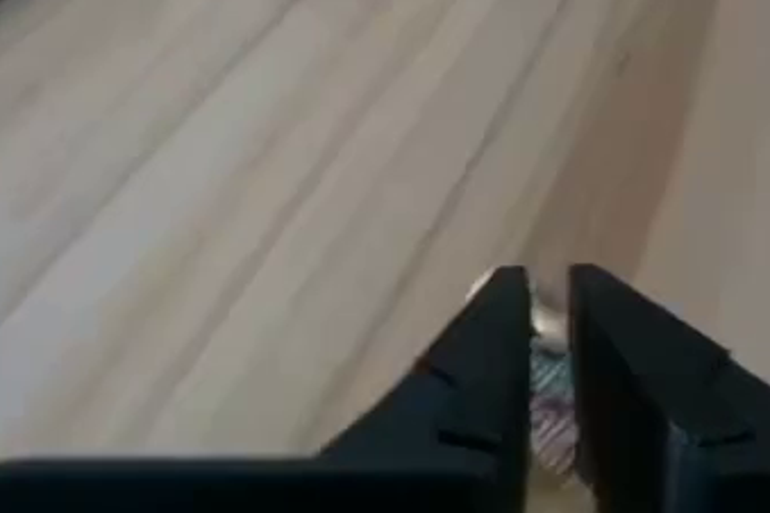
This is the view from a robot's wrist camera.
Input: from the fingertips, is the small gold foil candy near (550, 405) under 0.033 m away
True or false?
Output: False.
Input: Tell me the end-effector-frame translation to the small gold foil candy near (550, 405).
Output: Right 0.006 m; down 0.038 m; forward 0.025 m.
